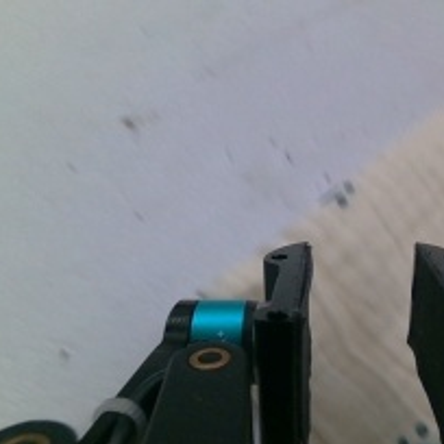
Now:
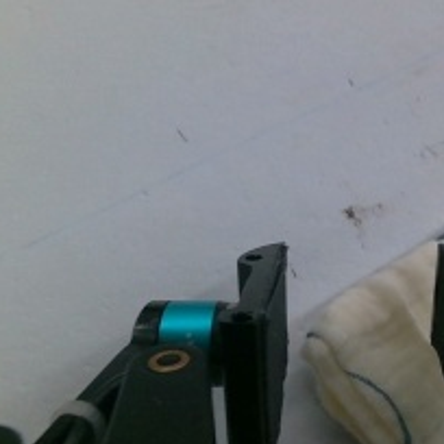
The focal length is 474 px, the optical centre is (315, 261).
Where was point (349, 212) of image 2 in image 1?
[129, 122]
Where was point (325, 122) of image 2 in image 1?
[117, 63]
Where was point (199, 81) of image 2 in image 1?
[7, 45]
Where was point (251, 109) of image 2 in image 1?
[51, 61]
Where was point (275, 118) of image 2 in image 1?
[72, 64]
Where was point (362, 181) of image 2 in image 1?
[144, 100]
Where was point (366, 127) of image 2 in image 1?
[154, 62]
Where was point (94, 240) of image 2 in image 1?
out of view
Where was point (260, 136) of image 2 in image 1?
[57, 78]
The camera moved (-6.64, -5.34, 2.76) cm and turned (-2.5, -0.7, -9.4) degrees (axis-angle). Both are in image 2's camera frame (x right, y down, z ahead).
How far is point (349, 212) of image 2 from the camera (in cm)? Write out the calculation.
Same point in image 1: (129, 122)
Lens distortion: small
Without the rotation = (129, 122) rotated by (2.5, 0.7, 9.4) degrees = (160, 71)
Shift in x = 160 - 349 = -189 px
Pixels from centre = 160 - 315 = -155 px
Depth = (focal length * move right - pixels from centre * move ahead) / shift = (474 * (-6.64) - (-155) * 2.76) / (-189) = (-3147.36 - (-427.8)) / (-189) = -2719.56 / (-189) = 14.4 cm
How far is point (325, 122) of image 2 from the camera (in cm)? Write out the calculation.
Same point in image 1: (117, 63)
Lens distortion: small
Without the rotation = (117, 63) rotated by (2.5, 0.7, 9.4) degrees = (157, 9)
Shift in x = 157 - 325 = -168 px
Pixels from centre = 157 - 315 = -158 px
Depth = (focal length * move right - pixels from centre * move ahead) / shift = (474 * (-6.64) - (-158) * 2.76) / (-168) = (-3147.36 - (-436.08)) / (-168) = -2711.28 / (-168) = 16.1 cm
